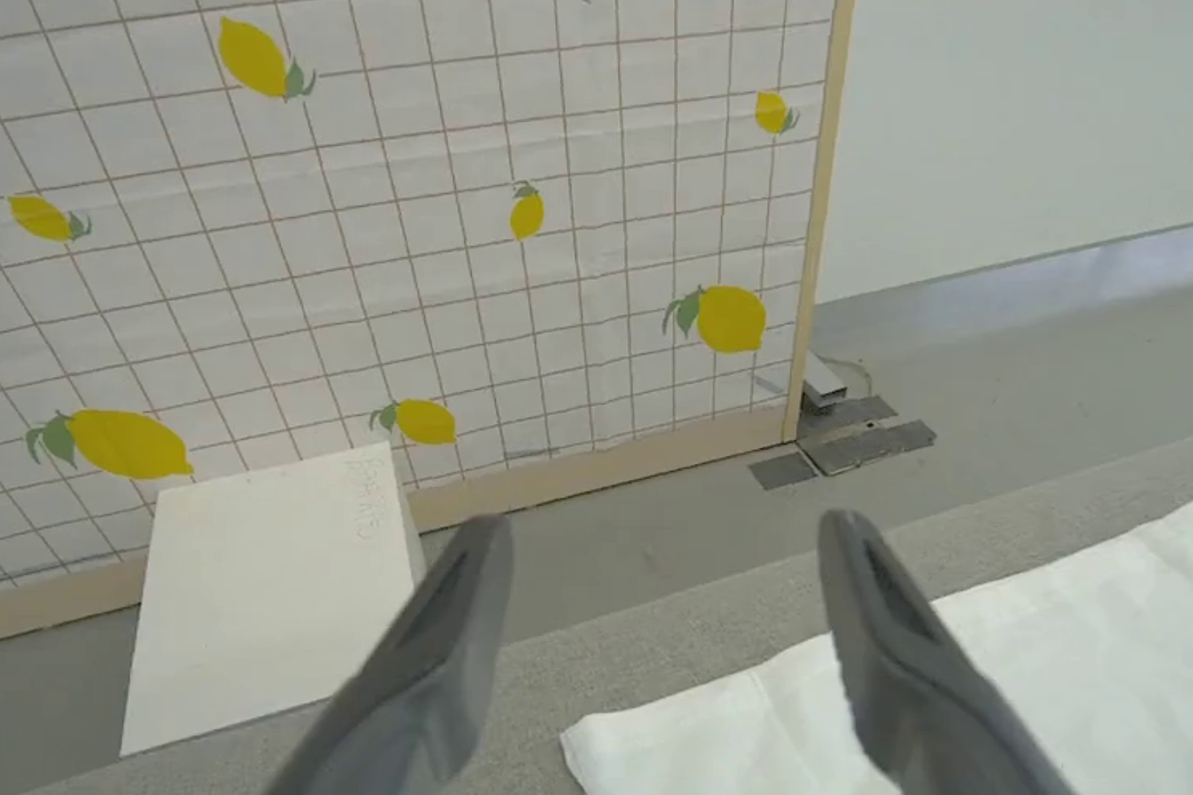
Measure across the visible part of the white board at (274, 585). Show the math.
Physical size ≈ 23.6 cm
Edge pixels: (138, 625), (420, 544)
Apparent size = √((420 - 138)² + (625 - 544)²) = 293 px
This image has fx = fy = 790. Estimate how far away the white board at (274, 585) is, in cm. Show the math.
Distance from the camera = focal length · physical size / apparent size = 790 · 23.6 / 293 = 63.6 cm
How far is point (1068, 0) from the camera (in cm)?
89.9
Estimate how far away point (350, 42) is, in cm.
56.4
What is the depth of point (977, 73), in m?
0.924
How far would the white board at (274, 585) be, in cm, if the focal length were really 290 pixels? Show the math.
Distance from the camera = focal length · physical size / apparent size = 290 · 23.6 / 293 = 23.4 cm
